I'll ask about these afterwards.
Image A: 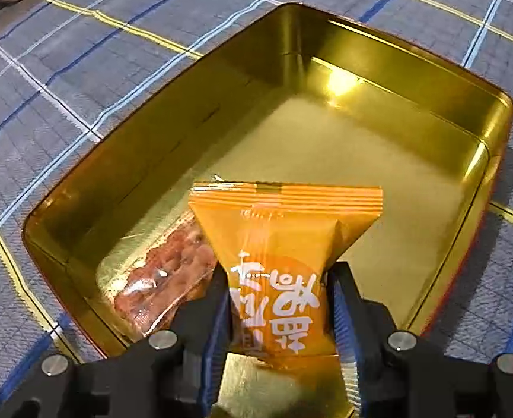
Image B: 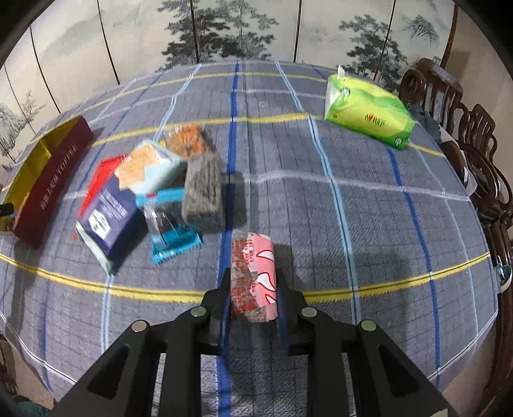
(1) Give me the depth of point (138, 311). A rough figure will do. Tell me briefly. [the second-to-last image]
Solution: Point (138, 311) is at a depth of 16 centimetres.
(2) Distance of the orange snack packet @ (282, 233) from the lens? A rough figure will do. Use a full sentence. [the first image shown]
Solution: Along the camera's viewing axis, the orange snack packet @ (282, 233) is 11 centimetres out.
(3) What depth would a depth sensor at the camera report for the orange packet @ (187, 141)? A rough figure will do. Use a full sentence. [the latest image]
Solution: The camera is separated from the orange packet @ (187, 141) by 19 centimetres.
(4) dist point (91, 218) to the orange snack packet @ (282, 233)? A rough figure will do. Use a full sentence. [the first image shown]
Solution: In the real scene, point (91, 218) and the orange snack packet @ (282, 233) are separated by 14 centimetres, point to point.
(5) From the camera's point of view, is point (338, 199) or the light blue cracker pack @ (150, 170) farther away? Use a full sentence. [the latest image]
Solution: Out of the light blue cracker pack @ (150, 170) and point (338, 199), the one further from the camera is point (338, 199).
